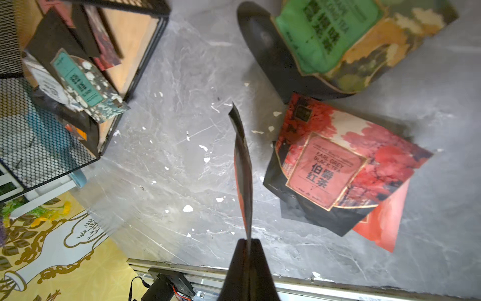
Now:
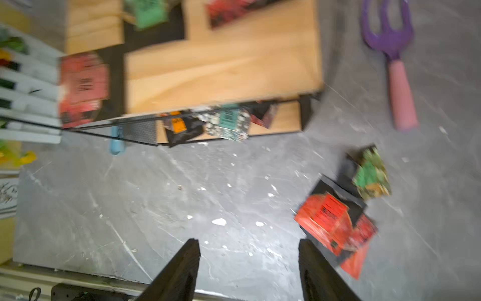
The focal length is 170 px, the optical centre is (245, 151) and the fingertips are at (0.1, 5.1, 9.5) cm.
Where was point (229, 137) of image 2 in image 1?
[113, 112]
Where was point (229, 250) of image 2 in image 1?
[213, 232]
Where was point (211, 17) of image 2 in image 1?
out of view
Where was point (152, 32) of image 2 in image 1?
out of view
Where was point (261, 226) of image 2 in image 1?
[223, 201]
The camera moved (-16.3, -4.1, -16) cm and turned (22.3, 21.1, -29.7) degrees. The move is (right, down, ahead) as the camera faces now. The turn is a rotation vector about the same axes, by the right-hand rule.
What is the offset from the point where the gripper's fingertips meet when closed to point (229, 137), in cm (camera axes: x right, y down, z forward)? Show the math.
Match in image 1: (113, 112)
Lens distortion: small
With the camera's turn undone = (113, 112) rotated by (-22.3, -21.1, 29.7) degrees = (34, 77)
Shift in x = 34 - 229 = -195 px
Pixels from centre = 34 - 245 = -211 px
Depth = (focal length · move right - pixels from centre · move ahead) / shift = (170 · (-16.3) - (-211) · (-16)) / (-195) = (-2771 - 3376) / (-195) = -6147 / (-195) = 31.5 cm
Right of the camera ≈ -3.0 cm
Down from the camera ≈ -2.4 cm
From the fingertips = (right, down, depth) - fingertips = (-3.0, -2.4, 31.5) - (0.1, 5.1, 9.5) = (-3.1, -7.5, 22.0) cm
Is that point where the fingertips would close? no
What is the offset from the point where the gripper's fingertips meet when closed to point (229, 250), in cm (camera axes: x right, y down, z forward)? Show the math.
Match in image 1: (213, 232)
Lens distortion: small
With the camera's turn undone = (213, 232) rotated by (-22.3, -21.1, 29.7) degrees = (27, 303)
Shift in x = 27 - 229 = -202 px
Pixels from centre = 27 - 245 = -218 px
Depth = (focal length · move right - pixels from centre · move ahead) / shift = (170 · (-16.3) - (-218) · (-16)) / (-202) = (-2771 - 3488) / (-202) = -6259 / (-202) = 31.0 cm
Right of the camera ≈ -3.0 cm
Down from the camera ≈ 16.9 cm
From the fingertips = (right, down, depth) - fingertips = (-3.0, 16.9, 31.0) - (0.1, 5.1, 9.5) = (-3.1, 11.8, 21.5) cm
Is that point where the fingertips would close? no
